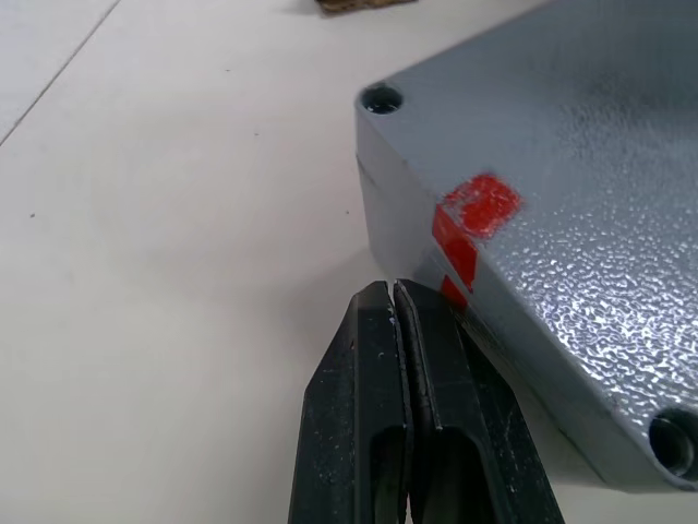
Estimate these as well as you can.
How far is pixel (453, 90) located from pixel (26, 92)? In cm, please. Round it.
21cm
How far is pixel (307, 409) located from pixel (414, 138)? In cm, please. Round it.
5cm
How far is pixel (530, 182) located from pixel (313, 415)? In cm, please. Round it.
5cm
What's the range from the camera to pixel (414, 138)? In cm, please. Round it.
8cm
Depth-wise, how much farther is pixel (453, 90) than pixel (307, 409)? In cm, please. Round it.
2cm
